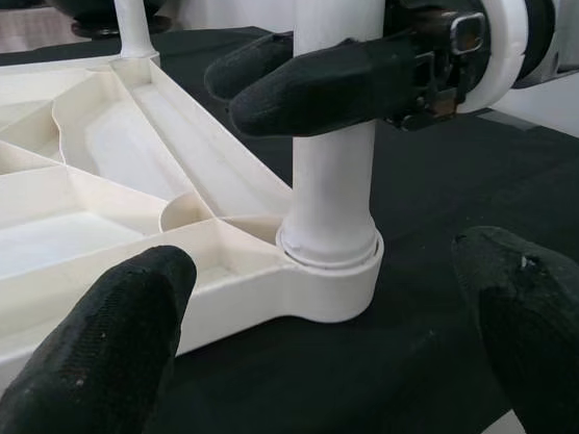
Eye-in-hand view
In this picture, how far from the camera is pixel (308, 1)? Roughly 13.7 cm
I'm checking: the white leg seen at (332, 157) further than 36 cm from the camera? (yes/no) No
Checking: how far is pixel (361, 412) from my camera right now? Roughly 18.3 cm
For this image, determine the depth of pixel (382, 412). Roughly 18.5 cm
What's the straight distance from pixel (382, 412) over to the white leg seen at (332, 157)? Roughly 11.2 cm
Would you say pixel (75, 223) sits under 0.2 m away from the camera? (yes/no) No
